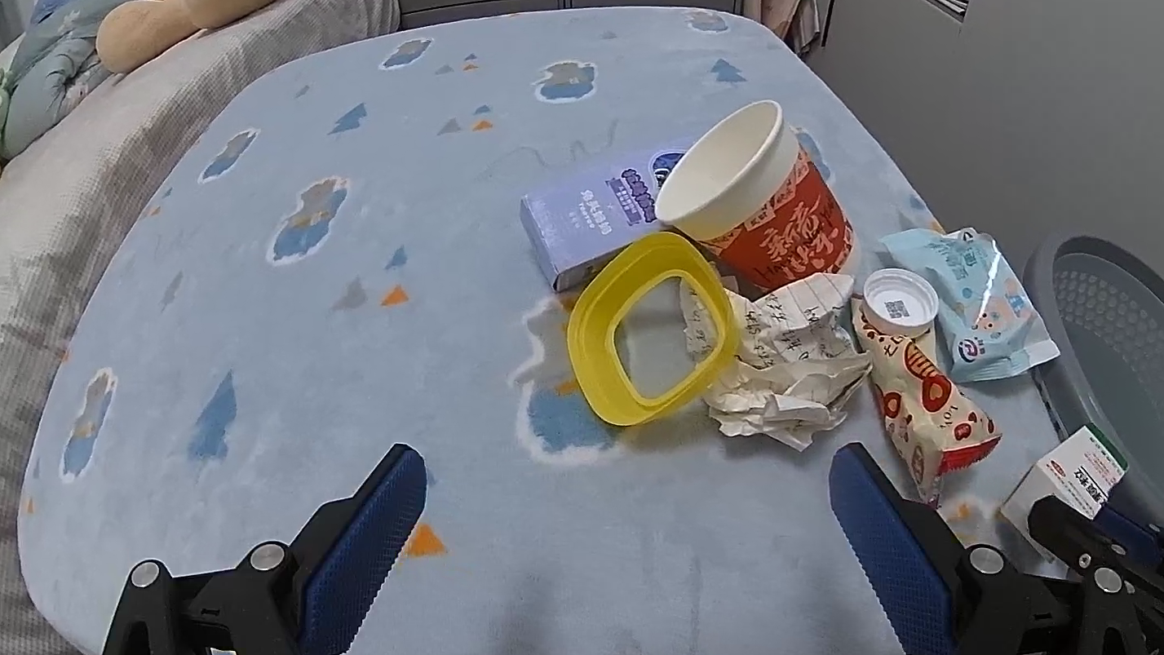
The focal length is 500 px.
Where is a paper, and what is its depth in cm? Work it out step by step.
Position in the image: (790, 379)
Edge pixels: (774, 438), (809, 277)
Apparent size = sqrt((809 - 774)^2 + (438 - 277)^2) = 165 px
Actual size ≈ 6.5 cm
Distance = focal length * actual size / apparent size = 500 * 6.5 / 165 = 19.7 cm
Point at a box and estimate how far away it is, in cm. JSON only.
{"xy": [582, 221], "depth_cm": 23.4}
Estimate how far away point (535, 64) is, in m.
0.428
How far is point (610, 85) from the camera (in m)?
0.396
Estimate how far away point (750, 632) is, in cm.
15.2
